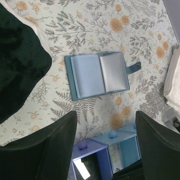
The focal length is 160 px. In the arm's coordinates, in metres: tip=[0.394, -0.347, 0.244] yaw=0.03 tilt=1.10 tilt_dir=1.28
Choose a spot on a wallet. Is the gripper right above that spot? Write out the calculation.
Wallet: at (99, 75)
Where the gripper would land: (50, 112)
Offset right in the picture ≈ 0.105 m
Offset up in the picture ≈ 0.090 m
Picture right, in the arm's axes = (cos(yaw), sin(yaw)) = (cos(0.03), sin(0.03)) = (1.000, 0.030)
Picture up, in the arm's axes = (-sin(yaw), cos(yaw)) = (-0.030, 1.000)
Move = offset right × picture right + offset up × picture up = 0.105 × (1.000, 0.030) + 0.090 × (-0.030, 1.000) = (0.102, 0.093) m
New position = tip + move = (0.394, -0.347) + (0.102, 0.093) = (0.496, -0.254) m
Length of the move = √(0.102² + 0.093²) = 0.138 m
Lined up (within 0.02 m)? 0.138 ≥ 0.02, so no
